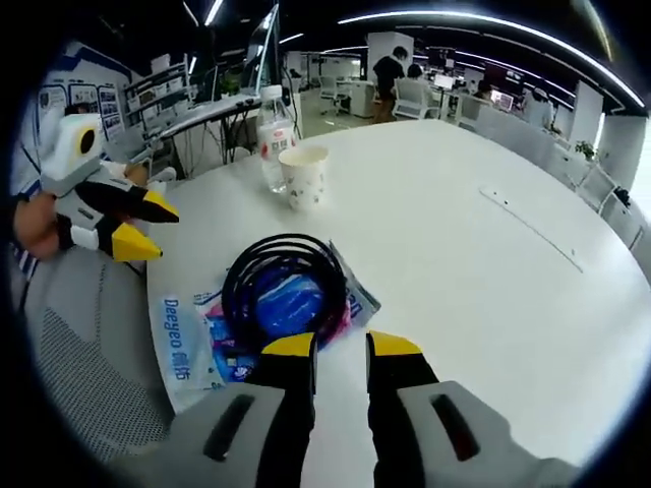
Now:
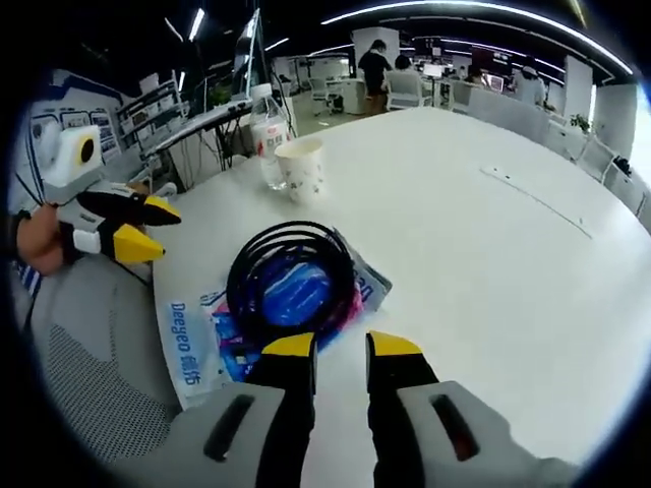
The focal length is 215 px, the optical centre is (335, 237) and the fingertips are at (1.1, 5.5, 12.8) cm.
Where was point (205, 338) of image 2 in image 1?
[197, 335]
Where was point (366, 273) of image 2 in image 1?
[357, 292]
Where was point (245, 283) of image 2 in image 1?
[240, 288]
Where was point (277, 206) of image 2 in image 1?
[276, 210]
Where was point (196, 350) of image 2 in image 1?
[188, 346]
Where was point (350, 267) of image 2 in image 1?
[343, 283]
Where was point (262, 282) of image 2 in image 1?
[257, 288]
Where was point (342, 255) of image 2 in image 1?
[335, 272]
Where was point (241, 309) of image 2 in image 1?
[234, 313]
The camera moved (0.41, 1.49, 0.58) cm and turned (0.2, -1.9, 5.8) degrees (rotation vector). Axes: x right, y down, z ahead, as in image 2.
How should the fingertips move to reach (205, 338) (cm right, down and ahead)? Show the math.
In image 1: (197, 335)
Lens distortion: too large to triangulate
Estimated depth ≈ 15.6 cm
Right of the camera ≈ -11.9 cm
Down from the camera ≈ 9.3 cm
Offset = (right, down, depth) - fingertips = (-11.9, 9.3, 15.6) - (1.1, 5.5, 12.8) = (-13.0, 3.8, 2.8) cm
Is that point where the fingertips would close? no
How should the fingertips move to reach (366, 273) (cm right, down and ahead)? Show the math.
In image 1: (357, 292)
Lens distortion: small
Corrected for the turn = (357, 292) rotated by (-0.2, 1.9, -5.8) degrees = (370, 290)
Shift in y = 290 - 273 = 17 px
Pixels from centre = 290 - 237 = 53 px
Depth = (focal length × move down - pixels from centre × move ahead) / shift = (215 × 1.49 - 53 × 0.58) / 17 = (320.35 - 30.74) / 17 = 289.61 / 17 = 17.0 cm
Right of the camera = (x - centre x) × depth / focal length = (366 - 335) × 17.0 / 215 = 2.5 cm
Down from the camera = (y - centre y) × depth / focal length = (273 - 237) × 17.0 / 215 = 2.8 cm
Offset = (right, down, depth) - fingertips = (2.5, 2.8, 17.0) - (1.1, 5.5, 12.8) = (1.4, -2.7, 4.2) cm
Is that point where the fingertips would close? no
